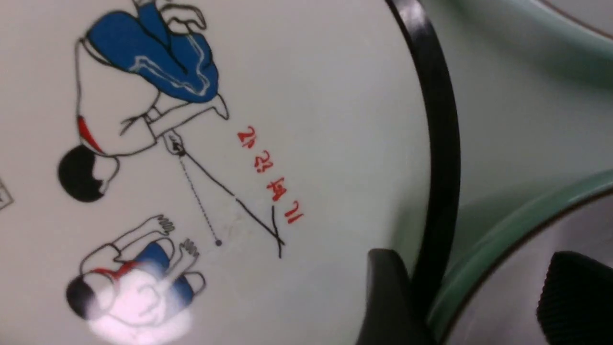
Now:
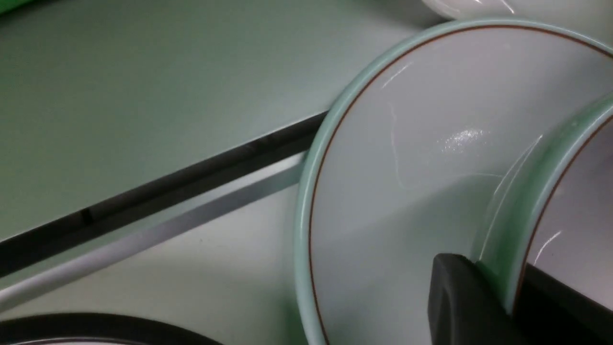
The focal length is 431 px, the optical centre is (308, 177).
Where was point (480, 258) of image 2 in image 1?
on the gripper
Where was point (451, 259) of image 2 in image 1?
on the gripper
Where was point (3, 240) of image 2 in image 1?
out of view
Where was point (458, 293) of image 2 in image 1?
on the gripper
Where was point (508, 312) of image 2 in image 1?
on the gripper
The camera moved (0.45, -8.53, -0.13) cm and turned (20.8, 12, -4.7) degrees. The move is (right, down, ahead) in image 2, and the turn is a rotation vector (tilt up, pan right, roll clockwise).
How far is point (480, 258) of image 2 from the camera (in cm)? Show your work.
Match in image 1: it moves with the camera, so can't triangulate
Estimated depth ≈ 11.4 cm
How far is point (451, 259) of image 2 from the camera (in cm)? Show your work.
Match in image 1: it moves with the camera, so can't triangulate
Estimated depth ≈ 11.0 cm
